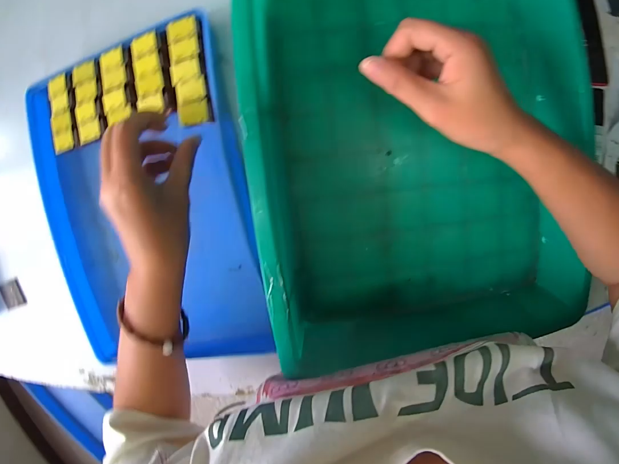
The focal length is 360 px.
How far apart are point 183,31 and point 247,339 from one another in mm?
305

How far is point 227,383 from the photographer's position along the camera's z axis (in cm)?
38.4

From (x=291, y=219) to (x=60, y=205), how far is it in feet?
0.849

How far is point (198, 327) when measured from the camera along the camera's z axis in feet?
1.178

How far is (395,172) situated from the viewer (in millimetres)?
309

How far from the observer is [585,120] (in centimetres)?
21.8

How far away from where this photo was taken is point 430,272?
0.333 m

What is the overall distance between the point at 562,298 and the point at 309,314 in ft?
0.843

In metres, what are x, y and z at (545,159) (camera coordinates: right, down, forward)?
(0.156, -0.045, 0.193)

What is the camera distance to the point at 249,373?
1.247 feet

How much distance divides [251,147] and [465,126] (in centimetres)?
14.3

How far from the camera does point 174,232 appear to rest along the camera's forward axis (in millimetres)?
247

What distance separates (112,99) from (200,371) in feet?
1.009

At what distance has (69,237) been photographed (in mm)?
325

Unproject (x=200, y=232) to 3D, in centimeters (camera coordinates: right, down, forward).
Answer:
(-10.6, 0.3, 33.4)

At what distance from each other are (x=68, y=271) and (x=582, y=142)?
20.20 inches

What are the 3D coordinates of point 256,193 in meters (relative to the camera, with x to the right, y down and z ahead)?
(-0.037, -0.026, 0.242)

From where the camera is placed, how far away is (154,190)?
23.5cm
